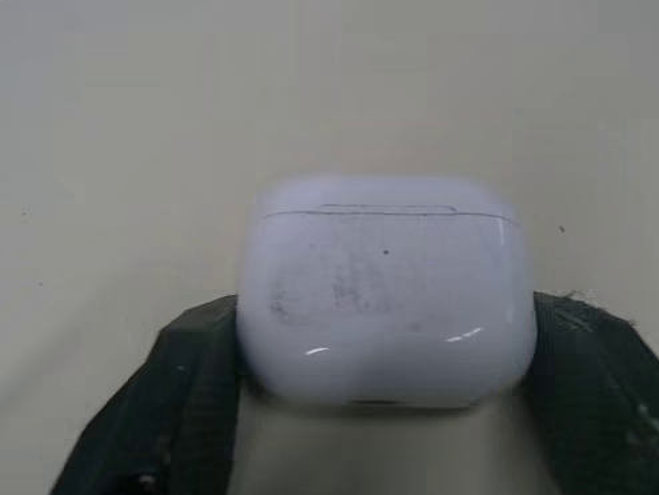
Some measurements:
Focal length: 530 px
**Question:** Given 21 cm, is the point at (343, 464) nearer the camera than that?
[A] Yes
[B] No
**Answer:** A

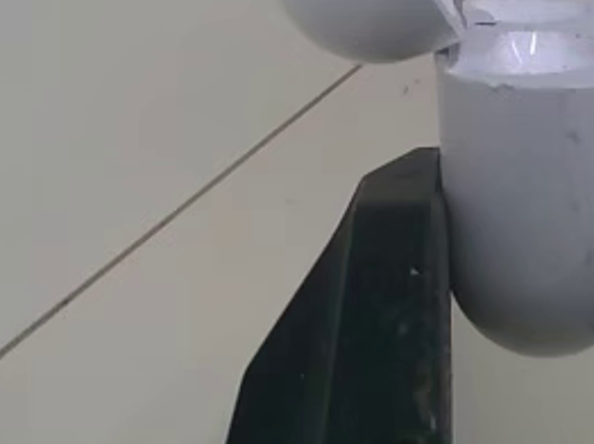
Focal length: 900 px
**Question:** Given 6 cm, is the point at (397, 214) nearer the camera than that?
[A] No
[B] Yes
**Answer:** A

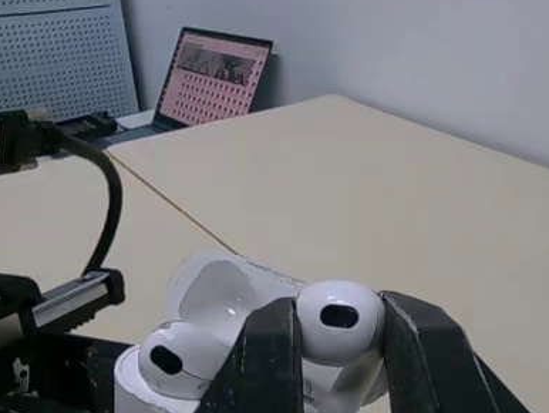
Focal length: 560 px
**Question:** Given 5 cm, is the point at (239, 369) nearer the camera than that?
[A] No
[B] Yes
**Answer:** A

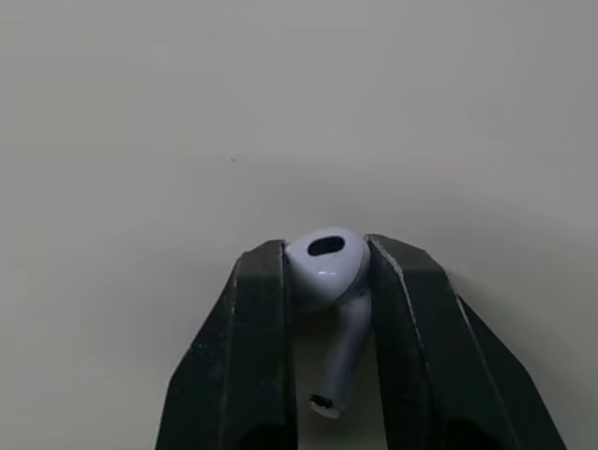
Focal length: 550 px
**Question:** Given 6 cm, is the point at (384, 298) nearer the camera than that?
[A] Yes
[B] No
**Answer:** B

